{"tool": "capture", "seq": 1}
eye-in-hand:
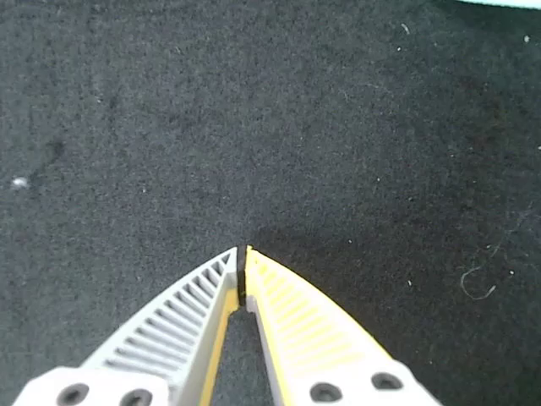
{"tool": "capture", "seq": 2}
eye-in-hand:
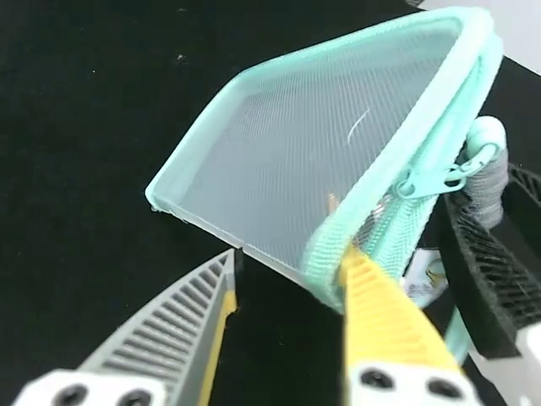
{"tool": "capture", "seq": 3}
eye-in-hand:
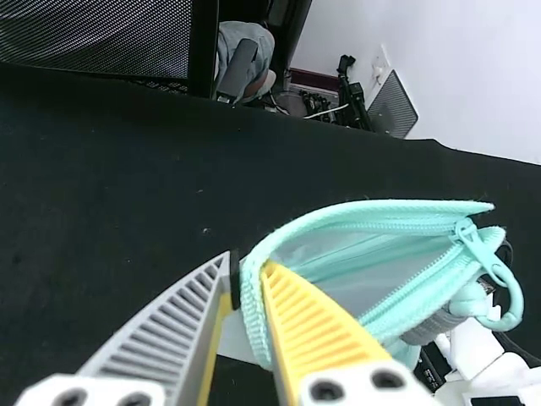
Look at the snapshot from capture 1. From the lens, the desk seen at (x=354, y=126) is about 14.4 cm away.
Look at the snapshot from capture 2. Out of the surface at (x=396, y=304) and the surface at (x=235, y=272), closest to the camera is the surface at (x=396, y=304).
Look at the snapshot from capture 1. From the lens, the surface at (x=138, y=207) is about 14.5 cm away.
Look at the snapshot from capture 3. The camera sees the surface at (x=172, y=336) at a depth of 9.4 cm.
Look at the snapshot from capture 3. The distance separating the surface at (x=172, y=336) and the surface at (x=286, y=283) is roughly 3.9 cm.
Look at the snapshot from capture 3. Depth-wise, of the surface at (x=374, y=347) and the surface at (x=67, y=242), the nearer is the surface at (x=374, y=347).
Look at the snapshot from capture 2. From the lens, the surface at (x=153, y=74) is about 31.0 cm away.
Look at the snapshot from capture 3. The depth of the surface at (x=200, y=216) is 33.2 cm.
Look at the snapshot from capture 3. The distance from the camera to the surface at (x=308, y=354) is 9.0 cm.
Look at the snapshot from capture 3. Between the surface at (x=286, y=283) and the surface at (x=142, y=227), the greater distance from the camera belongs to the surface at (x=142, y=227).
